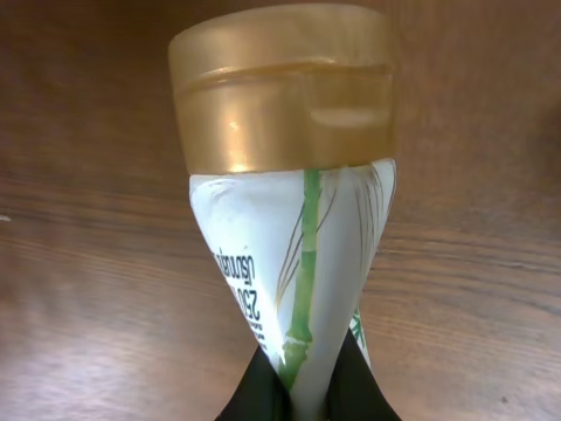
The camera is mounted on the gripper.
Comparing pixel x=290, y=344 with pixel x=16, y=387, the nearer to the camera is pixel x=290, y=344.
